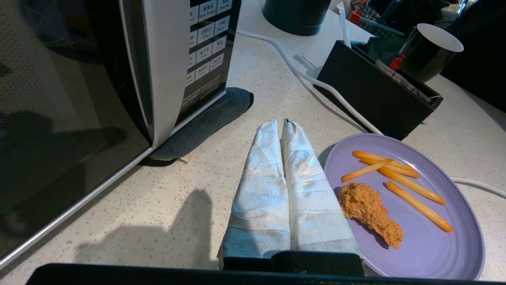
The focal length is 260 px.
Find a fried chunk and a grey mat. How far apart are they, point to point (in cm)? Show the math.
Fried chunk: pixel (369, 211), depth ≈ 27.6 cm
Grey mat: pixel (205, 118), depth ≈ 31.4 cm
Gap in the image plane ≈ 21.3 cm
Depth gap = 31.4 − 27.6 = 3.8 cm
Distance = √(gap in the image plane² + depth gap²) = √(21.3² + 3.8²) = 21.6 cm
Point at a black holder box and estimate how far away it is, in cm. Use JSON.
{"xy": [376, 91], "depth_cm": 37.4}
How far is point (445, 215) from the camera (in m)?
0.332
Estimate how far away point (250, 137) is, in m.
0.346
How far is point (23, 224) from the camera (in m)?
0.167
